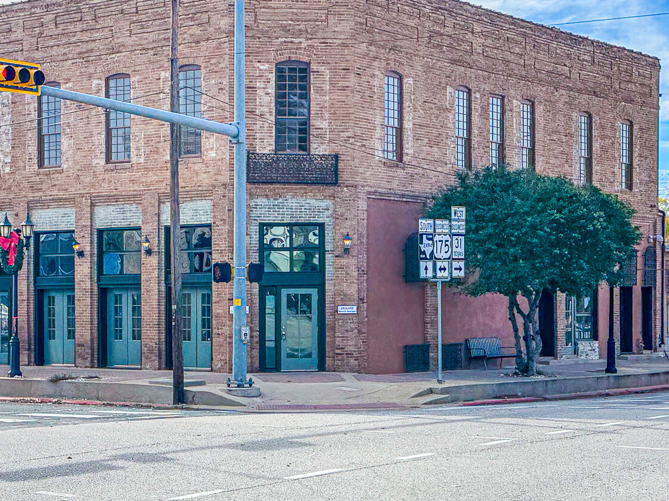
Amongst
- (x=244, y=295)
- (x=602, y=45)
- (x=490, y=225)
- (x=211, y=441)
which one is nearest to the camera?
(x=211, y=441)

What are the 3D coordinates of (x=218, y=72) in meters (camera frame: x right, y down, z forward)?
(-3.05, -4.67, 29.33)

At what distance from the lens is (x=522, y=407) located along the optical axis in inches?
864

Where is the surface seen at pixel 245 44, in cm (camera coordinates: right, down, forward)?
(-230, -534, 2891)

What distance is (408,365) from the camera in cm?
3031

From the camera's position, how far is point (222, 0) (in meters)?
29.2

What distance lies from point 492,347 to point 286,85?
32.2ft

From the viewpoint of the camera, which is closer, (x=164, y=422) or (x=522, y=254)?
(x=164, y=422)

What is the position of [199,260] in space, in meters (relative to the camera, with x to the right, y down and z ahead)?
(-3.10, 0.24, 25.40)

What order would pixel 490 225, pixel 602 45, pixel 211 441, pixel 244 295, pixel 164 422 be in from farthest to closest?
pixel 602 45 > pixel 490 225 > pixel 244 295 > pixel 164 422 > pixel 211 441

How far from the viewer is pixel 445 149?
32.5 m

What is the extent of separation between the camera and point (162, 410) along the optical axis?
71.6ft

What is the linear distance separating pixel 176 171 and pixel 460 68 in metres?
11.5

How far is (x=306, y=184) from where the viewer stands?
95.0 feet

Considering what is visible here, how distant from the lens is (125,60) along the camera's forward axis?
30.8 metres

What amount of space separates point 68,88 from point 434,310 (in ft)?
40.4

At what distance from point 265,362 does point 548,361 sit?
35.6ft

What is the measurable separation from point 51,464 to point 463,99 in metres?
23.2

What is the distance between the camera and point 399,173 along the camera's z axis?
3070cm

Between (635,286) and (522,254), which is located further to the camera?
(635,286)

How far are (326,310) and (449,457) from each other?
628 inches

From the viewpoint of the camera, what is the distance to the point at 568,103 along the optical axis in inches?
1465

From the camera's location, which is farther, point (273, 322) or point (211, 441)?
point (273, 322)
